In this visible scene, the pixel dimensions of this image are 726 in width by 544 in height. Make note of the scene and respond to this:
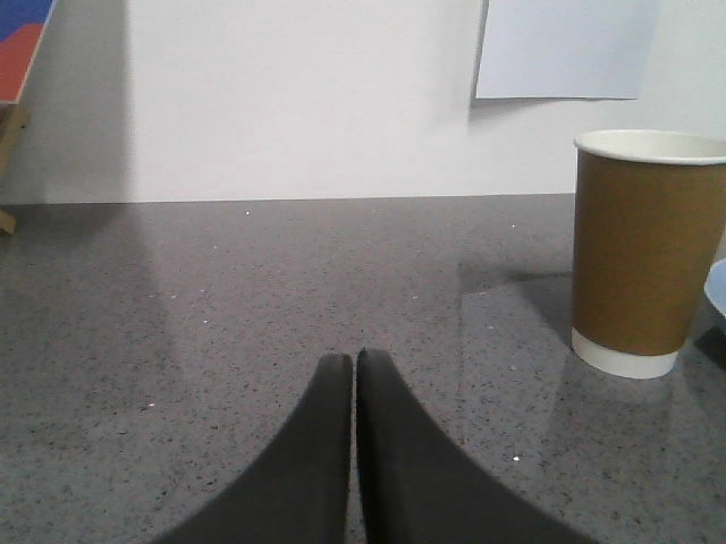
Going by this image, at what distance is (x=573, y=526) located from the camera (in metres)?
0.215

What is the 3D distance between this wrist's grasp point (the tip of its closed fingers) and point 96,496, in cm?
16.1

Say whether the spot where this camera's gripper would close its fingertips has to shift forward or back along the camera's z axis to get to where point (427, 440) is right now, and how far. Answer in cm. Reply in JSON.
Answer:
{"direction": "back", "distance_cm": 3.8}

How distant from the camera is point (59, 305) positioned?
38.3 centimetres

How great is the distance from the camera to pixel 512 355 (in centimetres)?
32.7

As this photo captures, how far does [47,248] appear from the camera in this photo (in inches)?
19.20

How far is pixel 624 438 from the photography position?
0.263 meters

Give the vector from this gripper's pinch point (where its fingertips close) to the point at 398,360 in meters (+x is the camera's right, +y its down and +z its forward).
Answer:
(0.026, 0.035, 0.198)

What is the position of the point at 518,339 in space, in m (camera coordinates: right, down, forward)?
(0.101, 0.056, 0.344)

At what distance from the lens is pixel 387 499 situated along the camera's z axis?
0.068m

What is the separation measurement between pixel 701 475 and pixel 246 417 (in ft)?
0.662

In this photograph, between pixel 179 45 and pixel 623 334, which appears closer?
pixel 623 334

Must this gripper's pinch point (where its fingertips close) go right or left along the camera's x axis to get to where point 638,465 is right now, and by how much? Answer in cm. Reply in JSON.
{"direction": "right", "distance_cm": 12.4}

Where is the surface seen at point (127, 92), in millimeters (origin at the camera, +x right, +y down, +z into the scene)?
(-244, -168, 613)

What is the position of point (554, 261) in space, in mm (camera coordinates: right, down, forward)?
(166, 12, 465)

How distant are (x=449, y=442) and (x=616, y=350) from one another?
268 millimetres

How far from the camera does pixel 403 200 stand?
2.026 feet

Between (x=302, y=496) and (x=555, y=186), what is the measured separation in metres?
0.667

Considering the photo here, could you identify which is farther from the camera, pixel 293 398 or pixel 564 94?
pixel 564 94

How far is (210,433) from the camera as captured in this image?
0.260 metres

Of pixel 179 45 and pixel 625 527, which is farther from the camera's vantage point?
pixel 179 45

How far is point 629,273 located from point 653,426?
0.253ft

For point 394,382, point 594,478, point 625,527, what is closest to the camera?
point 394,382

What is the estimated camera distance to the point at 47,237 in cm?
51.4

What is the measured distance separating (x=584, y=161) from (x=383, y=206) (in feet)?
0.994

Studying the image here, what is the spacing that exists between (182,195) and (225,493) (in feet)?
2.039

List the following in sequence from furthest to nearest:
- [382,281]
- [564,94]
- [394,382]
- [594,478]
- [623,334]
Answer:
[564,94] > [382,281] > [623,334] > [594,478] > [394,382]
